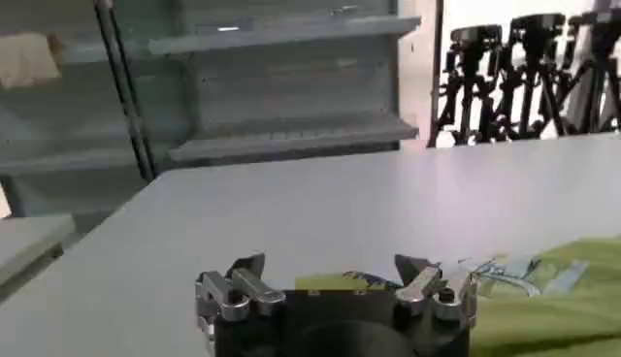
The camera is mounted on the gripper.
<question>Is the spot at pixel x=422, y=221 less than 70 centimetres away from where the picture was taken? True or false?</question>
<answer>True.</answer>
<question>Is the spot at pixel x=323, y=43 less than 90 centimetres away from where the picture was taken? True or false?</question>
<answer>False.</answer>
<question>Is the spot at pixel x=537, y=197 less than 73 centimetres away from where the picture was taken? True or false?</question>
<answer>True.</answer>
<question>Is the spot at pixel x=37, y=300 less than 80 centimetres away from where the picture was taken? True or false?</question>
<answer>True.</answer>
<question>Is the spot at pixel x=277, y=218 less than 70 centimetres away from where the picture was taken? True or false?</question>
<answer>True.</answer>
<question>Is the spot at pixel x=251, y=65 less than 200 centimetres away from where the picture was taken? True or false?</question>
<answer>True.</answer>
